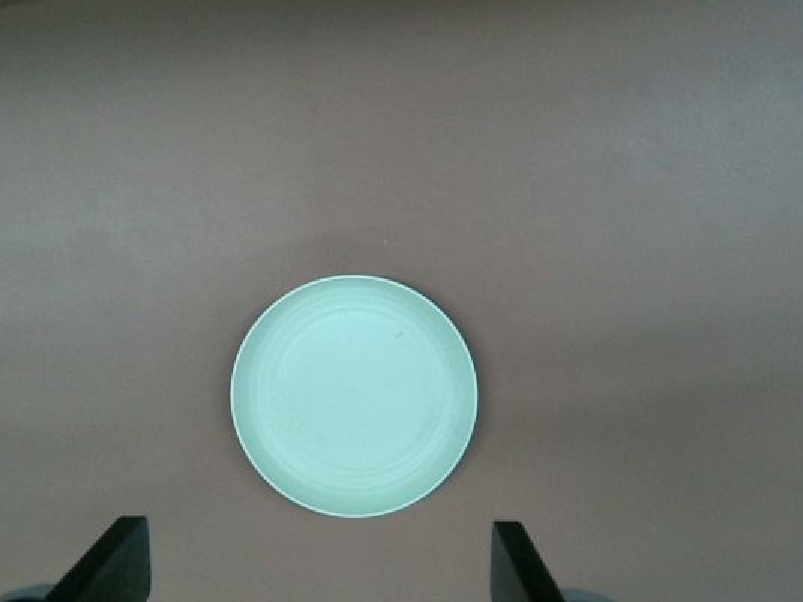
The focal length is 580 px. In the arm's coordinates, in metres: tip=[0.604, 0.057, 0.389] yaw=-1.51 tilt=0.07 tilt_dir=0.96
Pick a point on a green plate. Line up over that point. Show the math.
Green plate: pixel (354, 398)
Going straight down, the gripper lands at: (371, 353)
Offset right in the picture ~ -0.016 m
Offset up in the picture ~ -0.043 m
Picture right, in the arm's axes = (cos(yaw), sin(yaw)) = (cos(-1.51), sin(-1.51)) = (0.061, -0.998)
Picture up, in the arm's axes = (-sin(yaw), cos(yaw)) = (0.998, 0.061)
Move = offset right * picture right + offset up * picture up = -0.016 * (0.061, -0.998) + (-0.043) * (0.998, 0.061) = (-0.044, 0.013) m
Goal = tip + move = (0.604, 0.057) + (-0.044, 0.013) = (0.560, 0.070) m
Length of the move = sqrt((-0.044)**2 + 0.013**2) = 0.046 m
Lined up before the move (within 0.02 m)? 0.046 >= 0.02, so no
